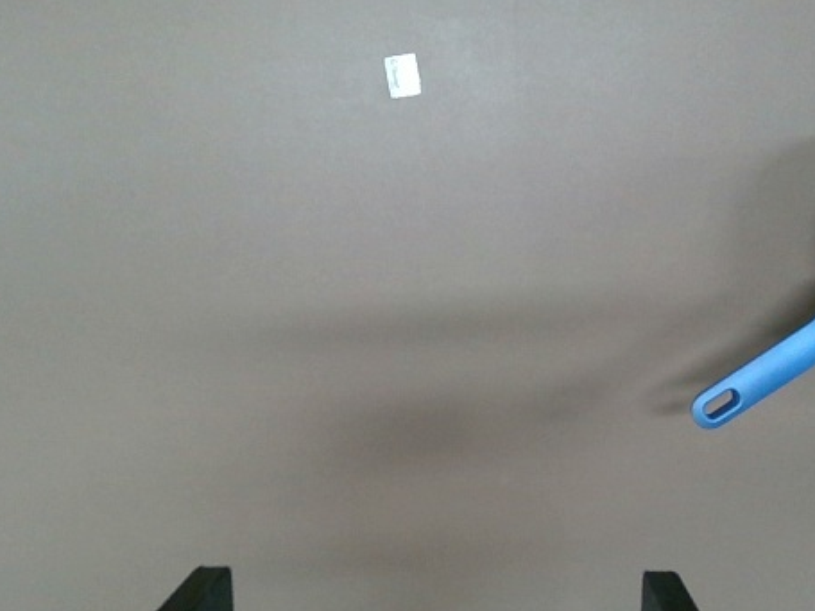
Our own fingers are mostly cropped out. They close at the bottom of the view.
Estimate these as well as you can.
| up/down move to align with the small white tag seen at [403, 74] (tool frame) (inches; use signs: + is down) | -8.6 |
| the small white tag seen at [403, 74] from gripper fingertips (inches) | 17.7 |
